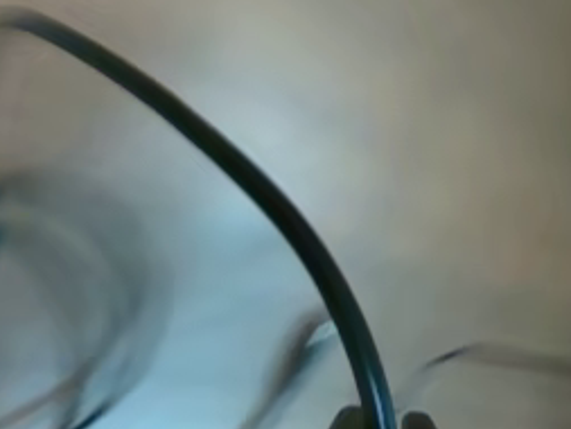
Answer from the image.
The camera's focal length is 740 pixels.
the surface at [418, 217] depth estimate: 40.2 cm
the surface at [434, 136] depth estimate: 39.0 cm
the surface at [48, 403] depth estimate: 29.1 cm
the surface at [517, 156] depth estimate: 44.7 cm
